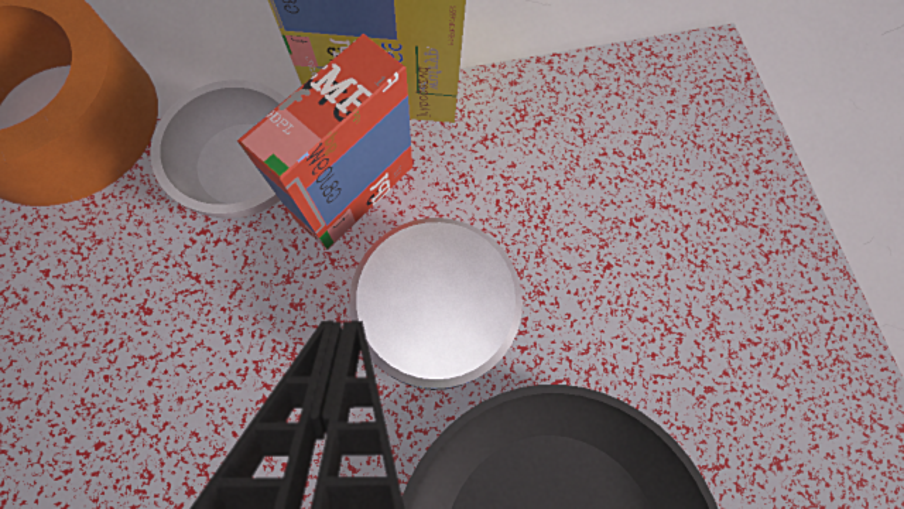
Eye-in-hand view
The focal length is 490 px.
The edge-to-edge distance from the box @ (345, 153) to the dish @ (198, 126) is 0.8 cm.
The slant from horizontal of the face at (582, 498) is 0°.
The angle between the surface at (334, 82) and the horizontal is 0°.
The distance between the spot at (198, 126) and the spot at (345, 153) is 12.6 cm.
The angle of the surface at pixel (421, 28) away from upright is 0°.
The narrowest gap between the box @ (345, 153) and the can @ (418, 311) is 2.5 cm.
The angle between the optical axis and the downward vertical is 17°.
